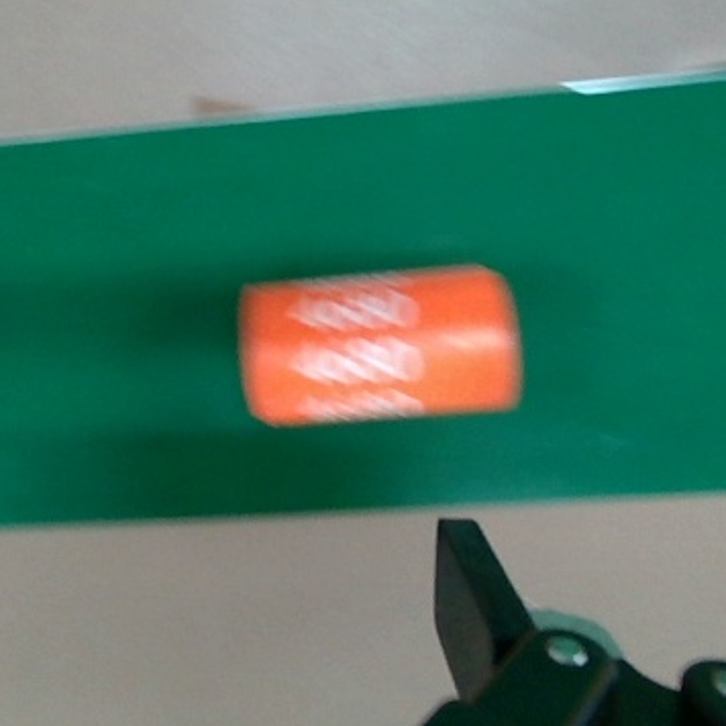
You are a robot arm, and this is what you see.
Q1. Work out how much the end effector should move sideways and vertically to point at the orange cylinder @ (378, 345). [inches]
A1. right by 1.7 in, then up by 1.0 in

